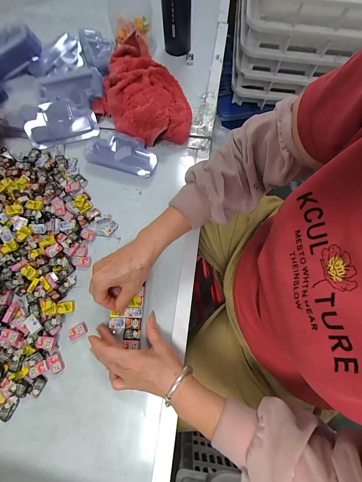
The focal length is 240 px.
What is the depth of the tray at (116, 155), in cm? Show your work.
Endpoints: (89, 143), (157, 163)
Physical size ≈ 14.2 cm
Size in pixels = √((157 − 89)² + (163 − 143)²) = 71 px
Depth = focal length × physical size ÷ size in pixels = 240 × 14.2 ÷ 71 = 48.0 cm
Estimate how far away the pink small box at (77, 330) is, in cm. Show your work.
Endpoints: (68, 337), (86, 326)
Physical size ≈ 3.3 cm
Size in pixels = √((86 − 68)² + (337 − 326)²) = 21 px
Depth = focal length × physical size ÷ size in pixels = 240 × 3.3 ÷ 21 = 37.7 cm
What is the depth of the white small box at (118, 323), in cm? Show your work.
Endpoints: (108, 323), (125, 323)
Physical size ≈ 2.7 cm
Size in pixels = 125 − 108 = 17 px
Depth = focal length × physical size ÷ size in pixels = 240 × 2.7 ÷ 17 = 38.1 cm
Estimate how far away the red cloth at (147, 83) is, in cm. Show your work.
Endpoints: (112, 53), (183, 143)
Physical size ≈ 24.0 cm
Size in pixels = √((183 − 112)² + (143 − 53)²) = 115 px
Depth = focal length × physical size ÷ size in pixels = 240 × 24.0 ÷ 115 = 50.1 cm
